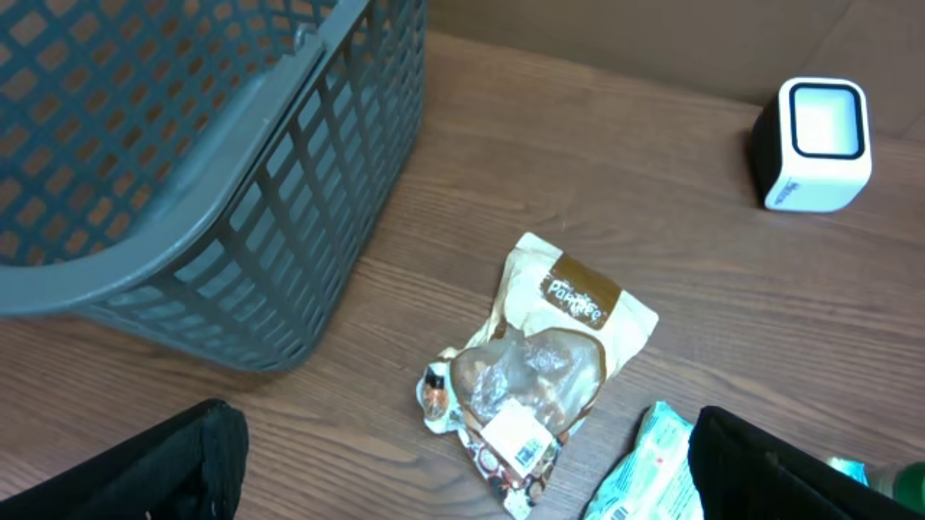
Q: Suppose someone nudged the small bottle seen at (898, 478) closer to the gripper. In the camera's view, would it shift right or left?
A: left
Q: Viewed from the camera, which direction does the packet seen at (509, 390) move if it trades places with the small bottle seen at (898, 478): right or left?
A: right
